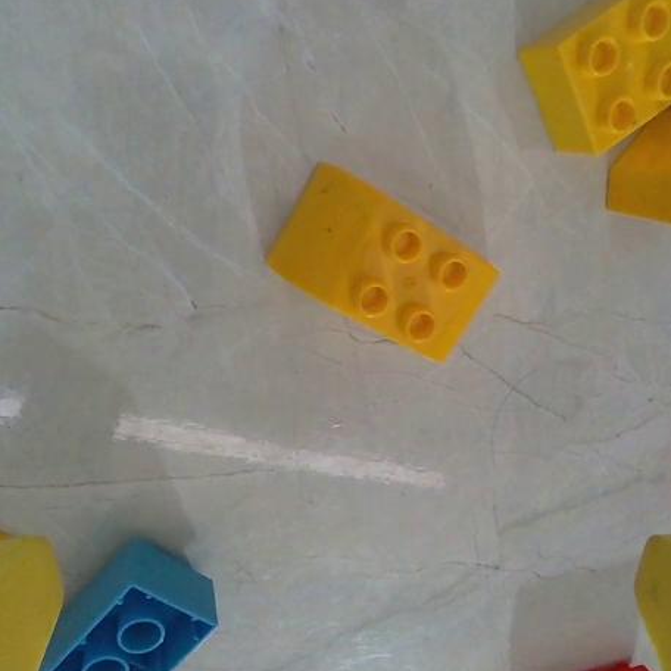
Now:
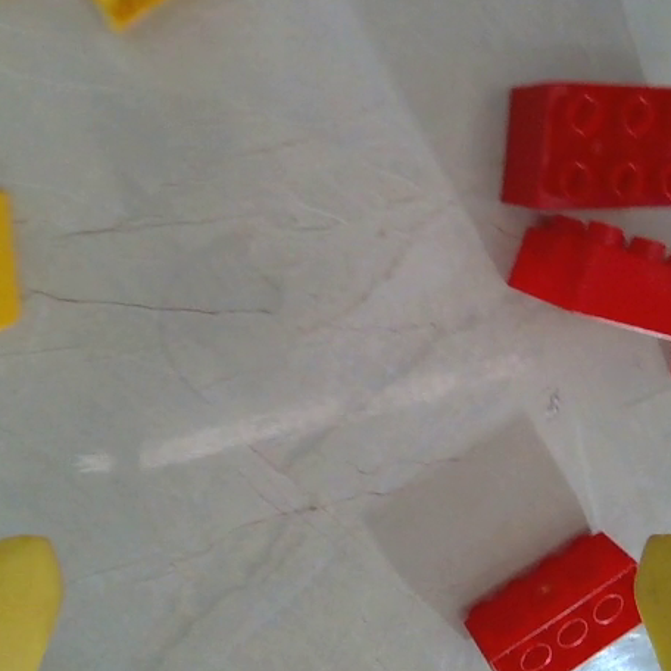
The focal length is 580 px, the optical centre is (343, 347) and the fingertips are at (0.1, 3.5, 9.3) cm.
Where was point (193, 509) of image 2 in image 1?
[431, 536]
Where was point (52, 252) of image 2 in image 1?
[485, 322]
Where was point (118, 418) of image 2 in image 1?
[437, 448]
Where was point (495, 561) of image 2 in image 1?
[564, 658]
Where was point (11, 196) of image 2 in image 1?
[497, 277]
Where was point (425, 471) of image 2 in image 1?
[572, 572]
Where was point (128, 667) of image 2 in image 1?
[307, 640]
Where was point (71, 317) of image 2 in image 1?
[461, 367]
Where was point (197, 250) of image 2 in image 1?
[555, 360]
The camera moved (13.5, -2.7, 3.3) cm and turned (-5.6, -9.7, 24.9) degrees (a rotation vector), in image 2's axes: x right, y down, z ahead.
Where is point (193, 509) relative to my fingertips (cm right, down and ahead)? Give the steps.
Same point in image 1: (431, 536)
Lens distortion: small
Corrected for the turn = (431, 536) rotated by (5.6, 9.7, -24.9) degrees = (592, 408)
Shift in x = 592 − 193 = 399 px
Pixels from centre = 592 − 343 = 249 px
Depth = (focal length × move right − pixels from centre × move ahead) / shift = (580 × 13.5 − 249 × 3.3) / 399 = (7830 − 821.7) / 399 = 7008.3 / 399 = 17.6 cm
Right of the camera = (x − centre x) × depth / focal length = (193 − 343) × 17.6 / 580 = -4.6 cm
Down from the camera = (y − centre y) × depth / focal length = (509 − 347) × 17.6 / 580 = 4.9 cm
Offset = (right, down, depth) − fingertips = (-4.6, 4.9, 17.6) − (0.1, 3.5, 9.3) = (-4.7, 1.4, 8.3) cm
Would the fingertips close on that exact spot? no
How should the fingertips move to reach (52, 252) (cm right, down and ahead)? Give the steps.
Same point in image 1: (485, 322)
Lens distortion: small
Corrected for the turn = (485, 322) rotated by (5.6, 9.7, -24.9) degrees = (556, 180)
Shift in x = 556 − 52 = 504 px
Pixels from centre = 556 − 343 = 213 px
Depth = (focal length × move right − pixels from centre × move ahead) / shift = (580 × 13.5 − 213 × 3.3) / 504 = (7830 − 702.9) / 504 = 7127.1 / 504 = 14.1 cm
Right of the camera = (x − centre x) × depth / focal length = (52 − 343) × 14.1 / 580 = -7.1 cm
Down from the camera = (y − centre y) × depth / focal length = (252 − 347) × 14.1 / 580 = -2.3 cm
Offset = (right, down, depth) − fingertips = (-7.1, -2.3, 14.1) − (0.1, 3.5, 9.3) = (-7.2, -5.8, 4.8) cm
Would the fingertips close on that exact spot? no
